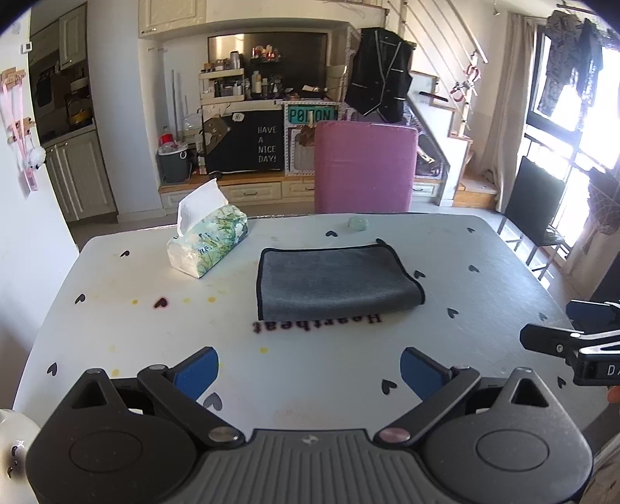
**Answer with the object that is smaller in real life, the grey towel @ x=317, y=284 or the tissue box @ x=194, y=252.**
tissue box

**Imagine someone sliding the tissue box @ x=194, y=252 over to the grey towel @ x=317, y=284. Right or left, in the image?**
right

